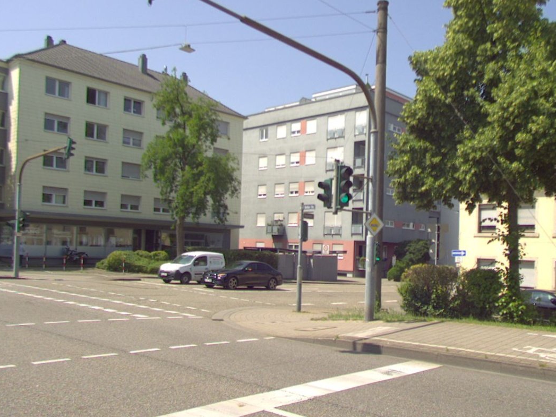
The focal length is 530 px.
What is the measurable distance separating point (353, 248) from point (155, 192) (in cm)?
2227

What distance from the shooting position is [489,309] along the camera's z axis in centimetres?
1604

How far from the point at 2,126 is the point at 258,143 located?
31.4 metres

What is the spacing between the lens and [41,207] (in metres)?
43.1

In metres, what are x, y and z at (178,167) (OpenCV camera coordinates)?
(-8.53, -3.42, 46.86)

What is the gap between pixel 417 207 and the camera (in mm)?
16971

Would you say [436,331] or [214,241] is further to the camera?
[214,241]

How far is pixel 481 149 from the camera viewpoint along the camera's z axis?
14.7m

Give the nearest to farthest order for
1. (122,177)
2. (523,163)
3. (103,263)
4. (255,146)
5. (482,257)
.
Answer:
(523,163) → (482,257) → (103,263) → (122,177) → (255,146)

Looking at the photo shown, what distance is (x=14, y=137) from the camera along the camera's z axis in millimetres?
42391

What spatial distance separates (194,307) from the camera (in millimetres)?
17192

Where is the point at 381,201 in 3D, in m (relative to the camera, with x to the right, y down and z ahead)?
(3.17, -0.22, 16.03)

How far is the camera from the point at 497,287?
1582 centimetres

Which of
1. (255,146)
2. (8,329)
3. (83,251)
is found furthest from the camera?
(255,146)

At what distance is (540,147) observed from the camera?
43.9 feet

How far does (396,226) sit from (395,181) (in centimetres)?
4665

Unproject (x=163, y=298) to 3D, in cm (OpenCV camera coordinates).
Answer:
(-419, 324, 1964)

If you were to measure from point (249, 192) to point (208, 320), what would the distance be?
5804cm

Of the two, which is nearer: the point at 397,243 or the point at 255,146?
the point at 397,243

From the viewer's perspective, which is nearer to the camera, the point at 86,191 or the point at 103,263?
the point at 103,263

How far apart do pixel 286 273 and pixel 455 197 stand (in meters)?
30.5

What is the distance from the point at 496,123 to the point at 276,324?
784cm

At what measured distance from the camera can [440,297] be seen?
1619 centimetres
